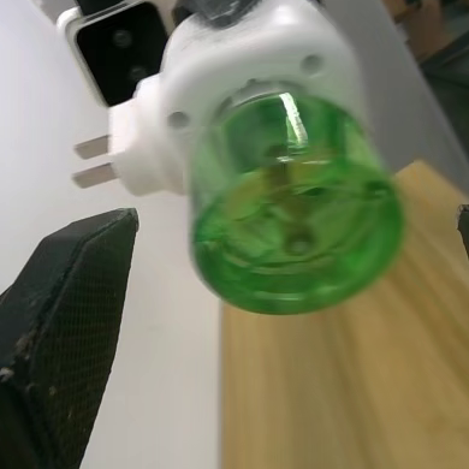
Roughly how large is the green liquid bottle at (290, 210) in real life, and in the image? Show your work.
Actual span ≈ 5.2 cm
Endpoints: (255, 98), (321, 306)
Span in the image = √((321 − 255)² + (306 − 98)²) = 218 px
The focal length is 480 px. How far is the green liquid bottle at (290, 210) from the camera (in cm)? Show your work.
Distance from the camera = focal length × actual span ÷ span in the image = 480 × 5.2 ÷ 218 = 11.4 cm
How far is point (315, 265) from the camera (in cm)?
11.0
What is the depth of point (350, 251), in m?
0.109
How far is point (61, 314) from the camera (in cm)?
6.6
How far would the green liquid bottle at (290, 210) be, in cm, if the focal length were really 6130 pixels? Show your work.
Distance from the camera = focal length × actual span ÷ span in the image = 6130 × 5.2 ÷ 218 = 146.2 cm
